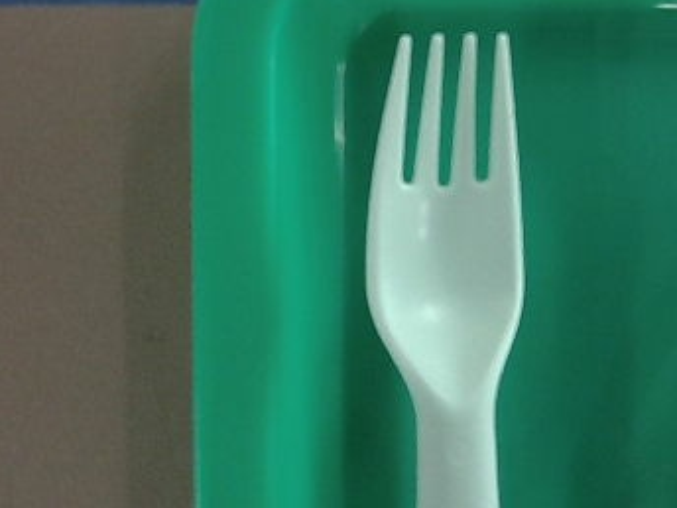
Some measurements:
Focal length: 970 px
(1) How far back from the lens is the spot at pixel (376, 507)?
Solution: It's about 19 centimetres away.
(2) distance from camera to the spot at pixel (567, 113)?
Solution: It's roughly 18 centimetres from the lens.
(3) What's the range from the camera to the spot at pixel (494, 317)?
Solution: Around 16 centimetres.
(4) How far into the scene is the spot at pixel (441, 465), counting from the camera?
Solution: The depth is 15 centimetres.
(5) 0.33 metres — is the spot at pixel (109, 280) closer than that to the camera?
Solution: yep
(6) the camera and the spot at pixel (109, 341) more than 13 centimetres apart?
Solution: yep
